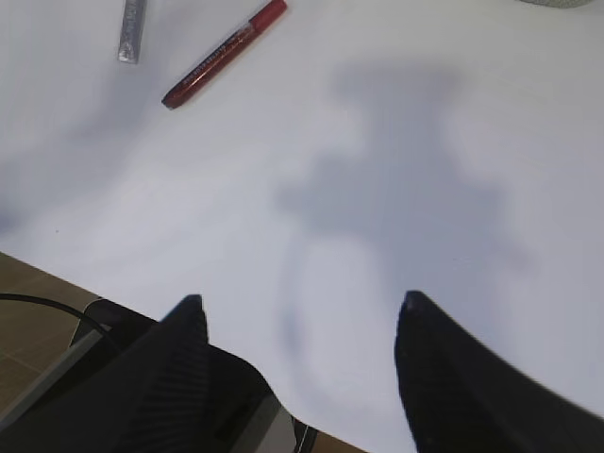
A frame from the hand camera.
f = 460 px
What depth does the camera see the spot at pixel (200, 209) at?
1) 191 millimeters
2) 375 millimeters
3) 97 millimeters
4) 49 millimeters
2
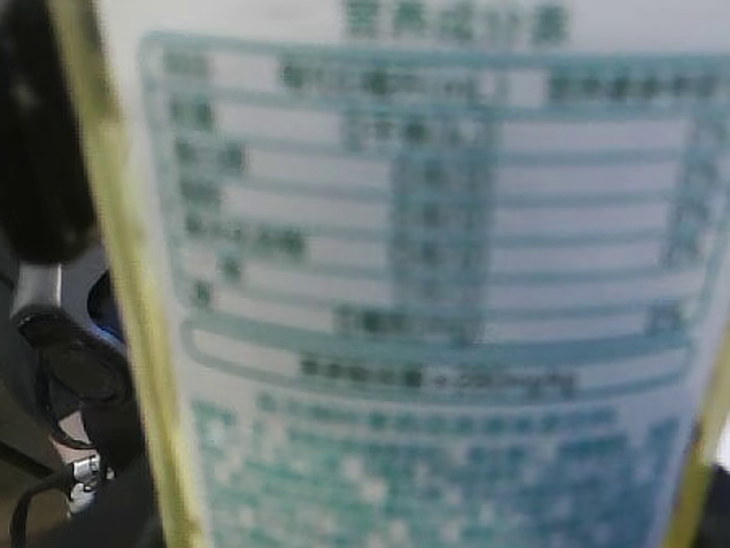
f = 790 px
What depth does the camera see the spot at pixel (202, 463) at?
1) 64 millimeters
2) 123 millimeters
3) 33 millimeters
1
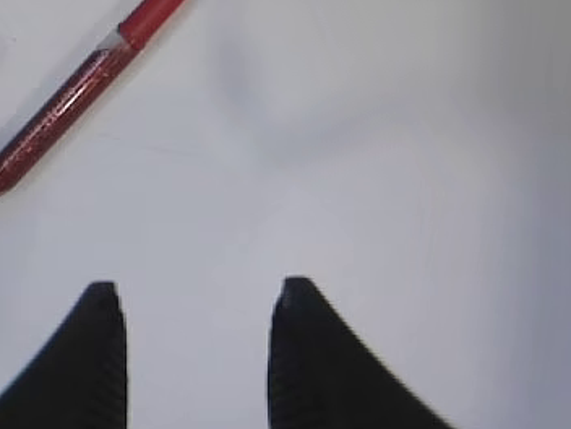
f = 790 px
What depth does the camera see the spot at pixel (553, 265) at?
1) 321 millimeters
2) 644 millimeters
1
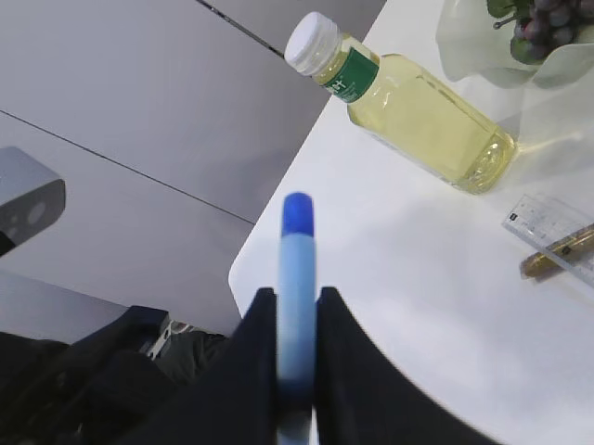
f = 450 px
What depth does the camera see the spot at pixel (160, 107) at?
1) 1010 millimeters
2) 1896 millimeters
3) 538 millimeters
1
